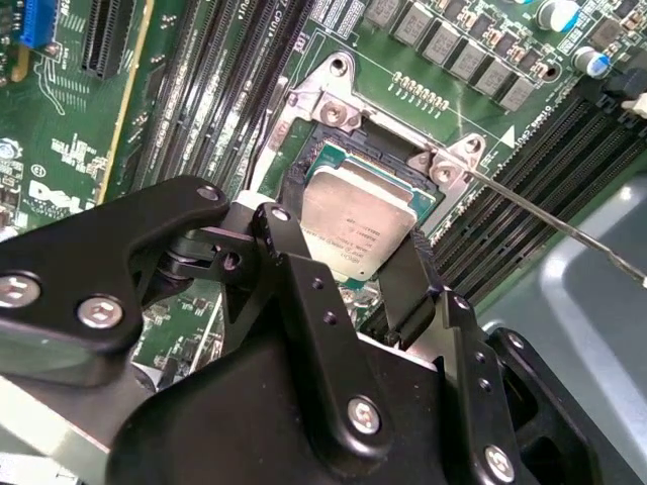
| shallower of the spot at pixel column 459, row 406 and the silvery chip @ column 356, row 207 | The spot at pixel column 459, row 406. |
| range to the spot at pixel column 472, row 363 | 9 centimetres. |
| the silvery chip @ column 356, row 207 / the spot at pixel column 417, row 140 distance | 3 centimetres. |
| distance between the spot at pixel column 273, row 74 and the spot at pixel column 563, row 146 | 10 centimetres. |
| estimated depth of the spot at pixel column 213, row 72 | 13 centimetres. |
